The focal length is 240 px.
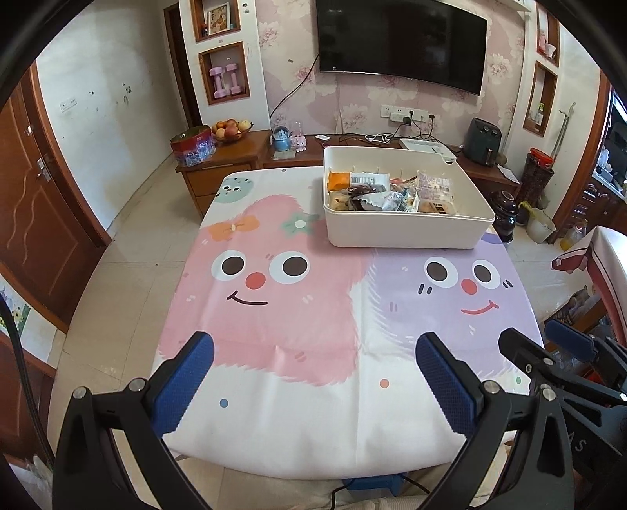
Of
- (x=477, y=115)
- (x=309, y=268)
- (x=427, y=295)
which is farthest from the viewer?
(x=477, y=115)

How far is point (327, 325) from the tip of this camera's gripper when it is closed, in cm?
20.8

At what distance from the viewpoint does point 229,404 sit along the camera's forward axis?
266mm

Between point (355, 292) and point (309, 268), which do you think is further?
point (309, 268)

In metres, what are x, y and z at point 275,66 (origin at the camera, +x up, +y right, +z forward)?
(1.221, -0.224, 1.090)

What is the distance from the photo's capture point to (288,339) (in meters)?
0.322

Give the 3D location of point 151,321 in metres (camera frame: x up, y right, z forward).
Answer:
(-0.300, -0.870, 1.075)

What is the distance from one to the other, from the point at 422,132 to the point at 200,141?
55.97 inches

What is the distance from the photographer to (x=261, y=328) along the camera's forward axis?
0.335m

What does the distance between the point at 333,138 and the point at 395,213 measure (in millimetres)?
1313

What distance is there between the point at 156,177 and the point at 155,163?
169 millimetres

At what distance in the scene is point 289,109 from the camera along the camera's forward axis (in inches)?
52.70

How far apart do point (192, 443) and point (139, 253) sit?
162.7 cm

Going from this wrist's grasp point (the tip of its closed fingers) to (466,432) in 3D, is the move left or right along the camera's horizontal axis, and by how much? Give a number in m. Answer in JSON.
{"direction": "right", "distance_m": 0.052}

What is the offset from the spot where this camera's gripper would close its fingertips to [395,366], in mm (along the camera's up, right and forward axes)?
(-98, 111, 156)

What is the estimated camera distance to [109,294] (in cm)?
119.2

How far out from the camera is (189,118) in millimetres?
2321

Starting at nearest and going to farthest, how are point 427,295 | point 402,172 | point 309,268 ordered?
point 427,295 < point 309,268 < point 402,172

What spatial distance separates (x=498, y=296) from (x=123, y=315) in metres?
1.666

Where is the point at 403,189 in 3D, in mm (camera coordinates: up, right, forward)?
(158, 190, 455)

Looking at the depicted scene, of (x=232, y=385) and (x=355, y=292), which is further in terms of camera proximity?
(x=355, y=292)

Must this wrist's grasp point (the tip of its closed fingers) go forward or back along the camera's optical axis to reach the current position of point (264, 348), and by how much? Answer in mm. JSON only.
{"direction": "forward", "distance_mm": 185}

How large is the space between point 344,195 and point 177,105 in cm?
309.1

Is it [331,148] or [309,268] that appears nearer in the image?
[309,268]

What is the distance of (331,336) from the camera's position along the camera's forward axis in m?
0.322

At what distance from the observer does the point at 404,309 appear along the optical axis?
0.337m

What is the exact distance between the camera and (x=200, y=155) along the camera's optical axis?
3.529 feet
